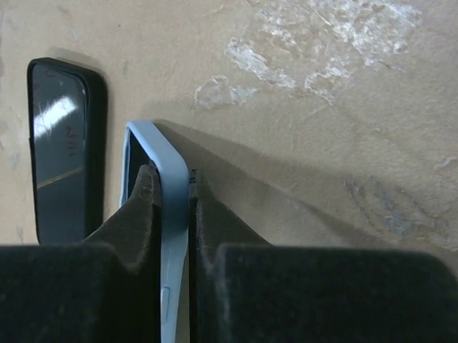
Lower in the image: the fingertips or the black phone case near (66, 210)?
the black phone case near (66, 210)
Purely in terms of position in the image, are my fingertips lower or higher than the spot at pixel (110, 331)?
higher
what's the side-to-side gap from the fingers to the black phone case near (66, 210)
left by 7.4 centimeters
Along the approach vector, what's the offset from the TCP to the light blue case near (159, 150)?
~0.7 centimeters
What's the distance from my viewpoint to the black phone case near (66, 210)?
~25.6 centimeters
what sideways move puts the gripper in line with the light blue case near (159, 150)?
left by 0.7 centimeters
